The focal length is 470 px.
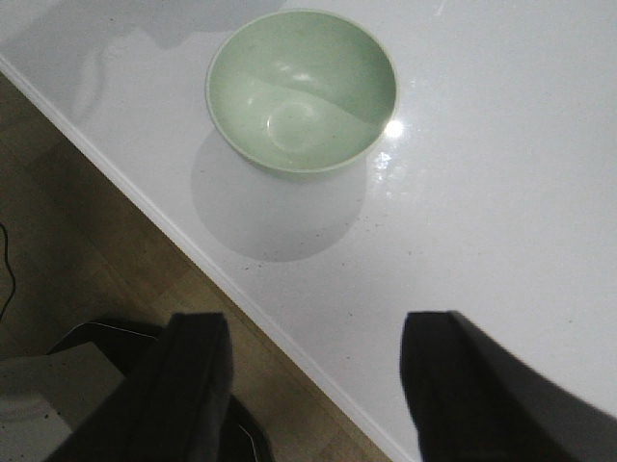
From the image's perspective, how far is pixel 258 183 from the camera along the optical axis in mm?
370

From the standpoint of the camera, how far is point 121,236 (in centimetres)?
117.5

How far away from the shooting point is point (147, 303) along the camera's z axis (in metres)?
1.119

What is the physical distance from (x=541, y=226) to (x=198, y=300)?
0.894m

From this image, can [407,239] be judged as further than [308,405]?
No

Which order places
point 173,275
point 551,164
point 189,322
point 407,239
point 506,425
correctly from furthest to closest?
point 173,275 > point 551,164 > point 407,239 > point 189,322 > point 506,425

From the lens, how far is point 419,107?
0.398 m

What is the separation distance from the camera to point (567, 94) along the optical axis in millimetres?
406

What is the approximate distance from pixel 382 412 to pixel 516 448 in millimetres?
260

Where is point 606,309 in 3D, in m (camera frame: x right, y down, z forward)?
(0.216, 0.064, 0.343)

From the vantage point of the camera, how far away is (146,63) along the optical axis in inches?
15.96

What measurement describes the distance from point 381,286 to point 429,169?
10.4 cm

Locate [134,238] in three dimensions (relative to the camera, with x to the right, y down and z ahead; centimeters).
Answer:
(-42.1, 4.5, 117.3)

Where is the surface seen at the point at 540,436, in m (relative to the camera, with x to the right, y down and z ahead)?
(0.034, 0.031, 0.069)

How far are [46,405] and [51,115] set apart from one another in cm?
44.8

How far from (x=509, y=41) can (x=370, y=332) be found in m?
0.287

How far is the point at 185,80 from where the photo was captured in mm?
400

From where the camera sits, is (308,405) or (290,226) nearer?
(290,226)

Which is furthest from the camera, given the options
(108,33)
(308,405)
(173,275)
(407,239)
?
(173,275)

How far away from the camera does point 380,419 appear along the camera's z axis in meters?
0.315

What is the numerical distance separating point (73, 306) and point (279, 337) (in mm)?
947

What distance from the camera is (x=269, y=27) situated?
1.145 ft
